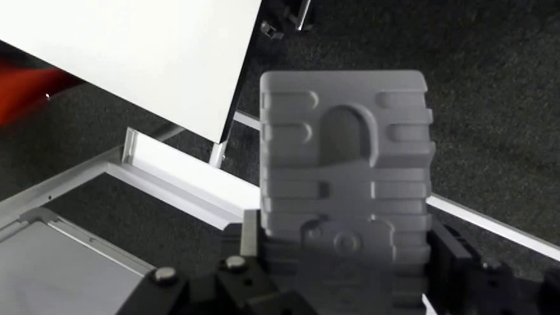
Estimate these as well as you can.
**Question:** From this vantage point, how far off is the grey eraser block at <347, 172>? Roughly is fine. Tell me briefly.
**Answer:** The estimated depth of the grey eraser block at <347, 172> from the camera is 14 cm.

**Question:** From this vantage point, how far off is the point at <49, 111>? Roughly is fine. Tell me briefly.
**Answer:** The estimated depth of the point at <49, 111> from the camera is 182 cm.

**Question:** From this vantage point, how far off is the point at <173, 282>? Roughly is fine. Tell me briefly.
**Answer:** The estimated depth of the point at <173, 282> from the camera is 11 cm.

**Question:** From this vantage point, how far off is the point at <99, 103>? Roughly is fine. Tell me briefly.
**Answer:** The estimated depth of the point at <99, 103> from the camera is 171 cm.

